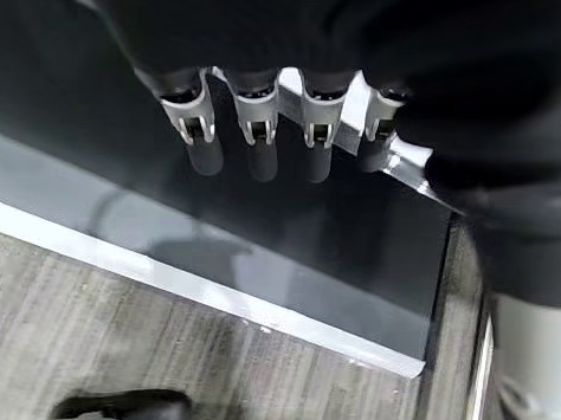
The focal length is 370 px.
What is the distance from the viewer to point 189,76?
0.117 metres

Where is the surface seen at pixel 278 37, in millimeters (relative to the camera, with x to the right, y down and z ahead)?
(0, -36, 85)

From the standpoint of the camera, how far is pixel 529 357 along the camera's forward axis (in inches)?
2.94

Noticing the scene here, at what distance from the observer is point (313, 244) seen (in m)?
0.536

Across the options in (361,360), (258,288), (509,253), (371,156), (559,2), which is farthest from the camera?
(361,360)

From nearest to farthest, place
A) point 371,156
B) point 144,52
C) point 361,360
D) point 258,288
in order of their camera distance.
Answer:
point 144,52 < point 371,156 < point 258,288 < point 361,360

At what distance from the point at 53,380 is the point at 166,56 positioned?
1.958ft

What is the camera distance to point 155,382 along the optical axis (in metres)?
0.564

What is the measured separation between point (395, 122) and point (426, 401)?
2.538 ft

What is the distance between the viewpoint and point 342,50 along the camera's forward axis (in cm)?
8.1

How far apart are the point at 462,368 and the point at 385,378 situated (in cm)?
19.7

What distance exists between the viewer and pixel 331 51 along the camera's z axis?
8.4 cm

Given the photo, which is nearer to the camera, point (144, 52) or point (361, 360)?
point (144, 52)

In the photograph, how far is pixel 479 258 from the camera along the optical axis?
0.267 ft

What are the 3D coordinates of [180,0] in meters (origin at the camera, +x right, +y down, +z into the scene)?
(-0.019, -0.039, 0.078)

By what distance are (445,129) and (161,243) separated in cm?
44.9

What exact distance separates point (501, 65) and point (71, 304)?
0.636m

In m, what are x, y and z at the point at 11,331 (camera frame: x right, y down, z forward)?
(-0.377, 0.173, 0.535)

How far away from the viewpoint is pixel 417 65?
67mm

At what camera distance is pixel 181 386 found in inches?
22.50

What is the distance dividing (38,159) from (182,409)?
0.399 metres

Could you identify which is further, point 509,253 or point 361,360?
point 361,360
